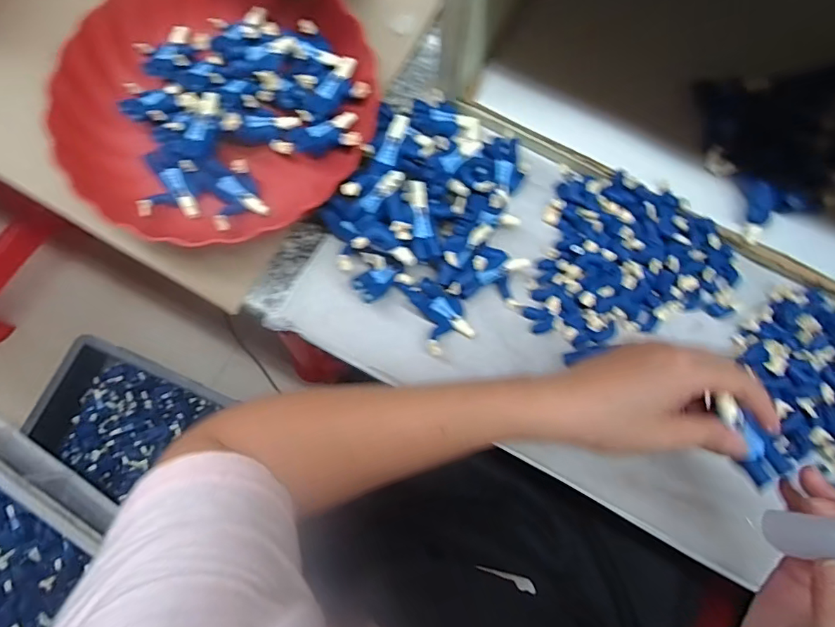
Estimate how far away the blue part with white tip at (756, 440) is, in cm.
26.9
